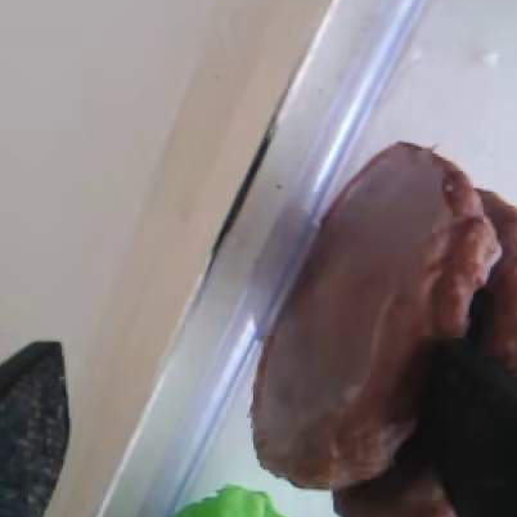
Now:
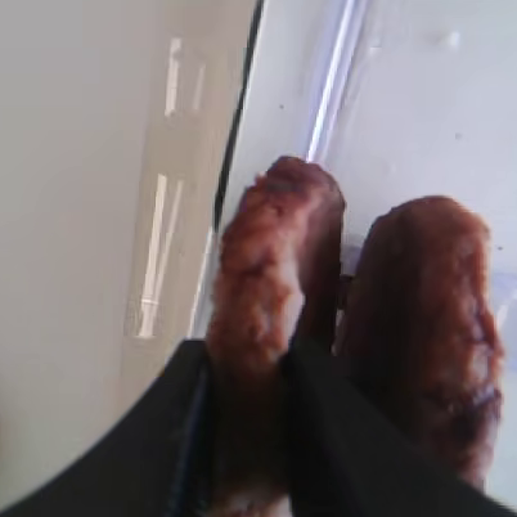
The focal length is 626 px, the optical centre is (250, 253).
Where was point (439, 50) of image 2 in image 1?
[478, 66]
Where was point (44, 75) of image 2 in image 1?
[94, 8]
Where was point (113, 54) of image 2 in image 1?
[170, 2]
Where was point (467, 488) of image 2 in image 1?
on the gripper
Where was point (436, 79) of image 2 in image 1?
[470, 92]
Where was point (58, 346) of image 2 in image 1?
[43, 297]
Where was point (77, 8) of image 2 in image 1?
out of view
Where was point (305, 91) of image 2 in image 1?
[348, 80]
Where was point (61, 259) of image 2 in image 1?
[67, 204]
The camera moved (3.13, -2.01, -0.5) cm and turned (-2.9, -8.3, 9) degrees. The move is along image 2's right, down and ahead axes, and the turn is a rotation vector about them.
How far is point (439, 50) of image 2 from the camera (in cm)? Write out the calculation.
In image 1: (478, 66)
Lens distortion: small
Without the rotation = (478, 66) rotated by (2.9, 8.3, -9) degrees = (554, -26)
Disparity in x = 554 − 439 = 115 px
Pixels from centre = 554 − 250 = 304 px
Depth = (focal length × move right − pixels from centre × move ahead) ÷ disparity = (626 × 3.13 − 304 × (-0.5)) ÷ 115 = (1959.38 − (-152)) ÷ 115 = 2111.38 ÷ 115 = 18.4 cm
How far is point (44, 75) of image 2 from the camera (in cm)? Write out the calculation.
In image 1: (94, 8)
Lens distortion: small
Without the rotation = (94, 8) rotated by (2.9, 8.3, -9) degrees = (147, -1)
Disparity in x = 147 − 44 = 103 px
Pixels from centre = 147 − 250 = -103 px
Depth = (focal length × move right − pixels from centre × move ahead) ÷ disparity = (626 × 3.13 − (-103) × (-0.5)) ÷ 103 = (1959.38 − 51.5) ÷ 103 = 1907.88 ÷ 103 = 18.5 cm
